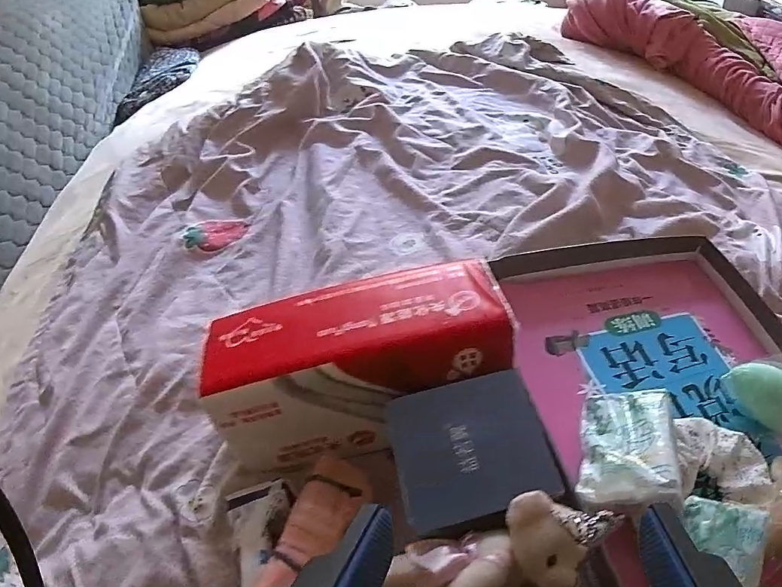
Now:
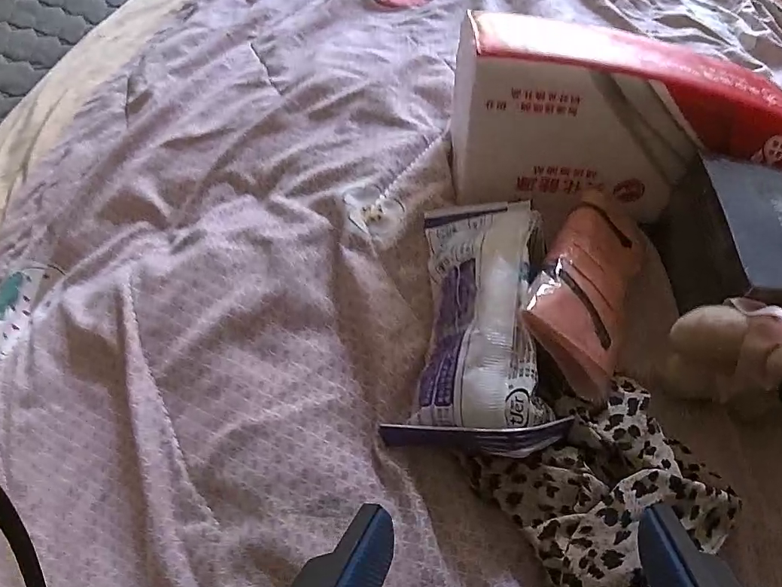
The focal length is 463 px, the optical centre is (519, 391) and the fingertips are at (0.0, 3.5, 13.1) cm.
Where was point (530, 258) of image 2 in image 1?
[269, 542]
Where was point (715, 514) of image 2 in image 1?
out of view
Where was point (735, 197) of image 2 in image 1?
[413, 442]
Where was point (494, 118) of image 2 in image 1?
[233, 431]
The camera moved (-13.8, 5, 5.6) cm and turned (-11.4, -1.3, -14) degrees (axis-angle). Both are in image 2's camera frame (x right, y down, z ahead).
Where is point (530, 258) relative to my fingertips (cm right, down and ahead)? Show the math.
Match in image 1: (269, 542)
Lens distortion: too large to triangulate
Depth by eye ≈ 16.1 cm
Right of the camera = (x − centre x) × depth / focal length = (530 − 519) × 16.1 / 463 = 0.4 cm
Down from the camera = (y − centre y) × depth / focal length = (258 − 391) × 16.1 / 463 = -4.6 cm
Offset = (right, down, depth) − fingertips = (0.4, -4.6, 16.1) − (0.0, 3.5, 13.1) = (0.4, -8.1, 3.0) cm
Between the fingers? no
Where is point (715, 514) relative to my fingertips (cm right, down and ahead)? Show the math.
Match in image 1: out of view, so can't triangulate
Depth by eye ≈ 14.2 cm
Right of the camera ≈ 6.6 cm
Down from the camera ≈ 4.1 cm
Offset = (right, down, depth) − fingertips = (6.6, 4.1, 14.2) − (0.0, 3.5, 13.1) = (6.6, 0.6, 1.1) cm
Between the fingers? no
